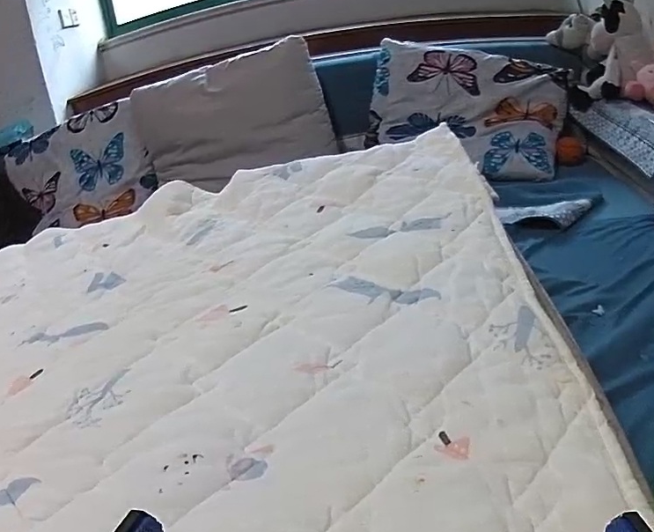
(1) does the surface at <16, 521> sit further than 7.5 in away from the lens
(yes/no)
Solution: Yes.
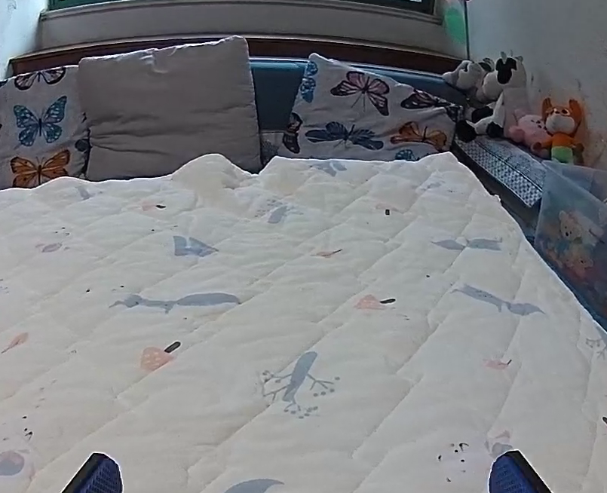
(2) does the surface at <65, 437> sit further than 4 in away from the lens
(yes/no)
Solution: Yes.
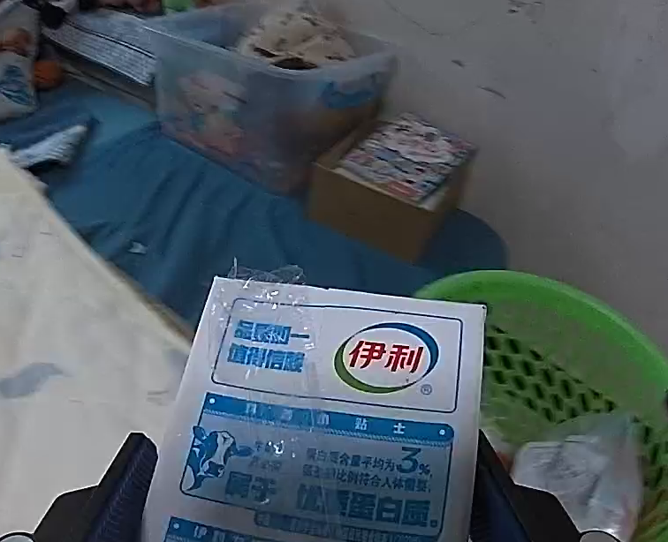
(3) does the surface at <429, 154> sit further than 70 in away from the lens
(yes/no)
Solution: No.
